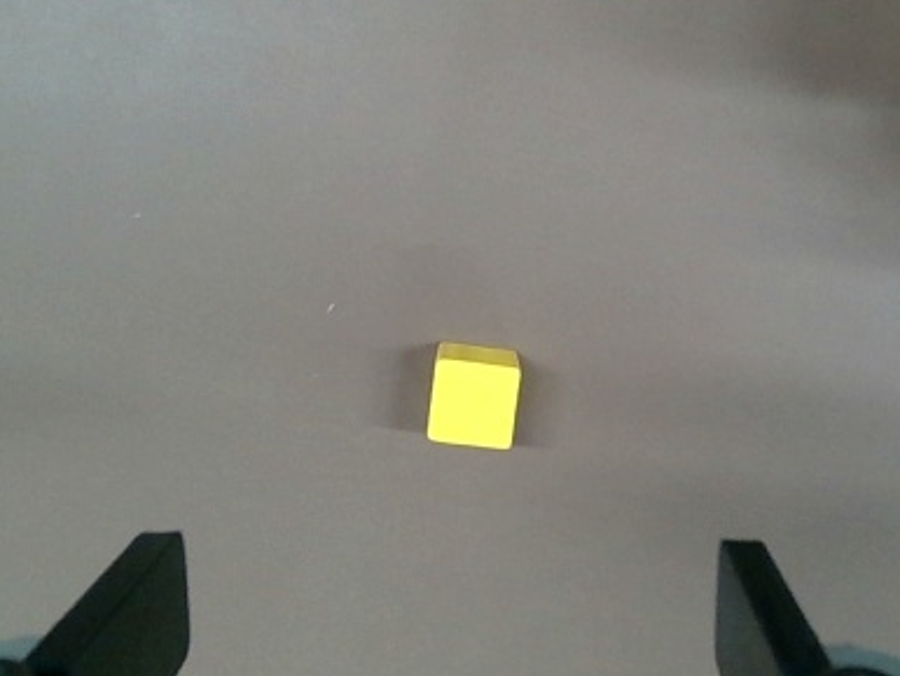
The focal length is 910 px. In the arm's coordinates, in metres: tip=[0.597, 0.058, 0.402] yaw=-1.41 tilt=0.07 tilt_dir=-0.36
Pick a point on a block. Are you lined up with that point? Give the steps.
Block: at (473, 396)
Spot straight below the gripper: (475, 290)
Error right in the image ≈ -0.002 m
Error up in the image ≈ -0.055 m
Image right, in the arm's axes = (cos(yaw), sin(yaw)) = (cos(-1.41), sin(-1.41)) = (0.160, -0.987)
Image up, in the arm's axes = (-sin(yaw), cos(yaw)) = (0.987, 0.160)
Move = error right × image right + error up × image up = -0.002 × (0.160, -0.987) + (-0.055) × (0.987, 0.160) = (-0.055, -0.007) m
Target = tip + move = (0.597, 0.058) + (-0.055, -0.007) = (0.542, 0.051) m
Distance to move = √((-0.055)² + (-0.007)²) = 0.055 m
Lined up (within 0.02 m)? 0.055 ≥ 0.02, so no
